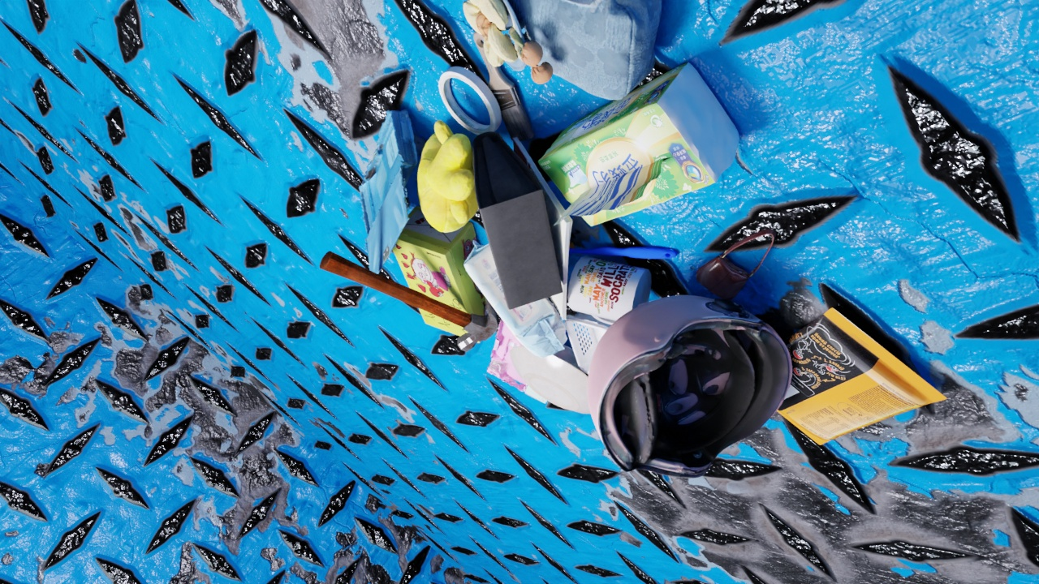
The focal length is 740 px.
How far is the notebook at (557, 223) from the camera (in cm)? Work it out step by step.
Opposite edges: (519, 139), (561, 318)
Real span across the line of sight ≈ 23.8 cm
Apparent span = √((561 − 519)² + (318 − 139)²) = 184 px
Distance = focal length × real span ÷ apparent span = 740 × 23.8 ÷ 184 = 95.7 cm
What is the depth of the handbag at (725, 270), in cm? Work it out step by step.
Opposite edges: (708, 290), (770, 229)
Real span across the line of sight ≈ 10.1 cm
Apparent span = √((770 − 708)² + (290 − 229)²) = 87 px
Distance = focal length × real span ÷ apparent span = 740 × 10.1 ÷ 87 = 85.9 cm
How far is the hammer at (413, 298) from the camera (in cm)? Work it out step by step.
Opposite edges: (319, 266), (497, 328)
Real span across the line of sight ≈ 28.1 cm
Apparent span = √((497 − 319)² + (328 − 266)²) = 188 px
Distance = focal length × real span ÷ apparent span = 740 × 28.1 ÷ 188 = 110.6 cm
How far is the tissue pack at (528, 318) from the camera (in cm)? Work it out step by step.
Opposite edges: (468, 255), (563, 349)
Real span across the line of sight ≈ 19.4 cm
Apparent span = √((563 − 468)² + (349 − 255)²) = 134 px
Distance = focal length × real span ÷ apparent span = 740 × 19.4 ÷ 134 = 107.1 cm
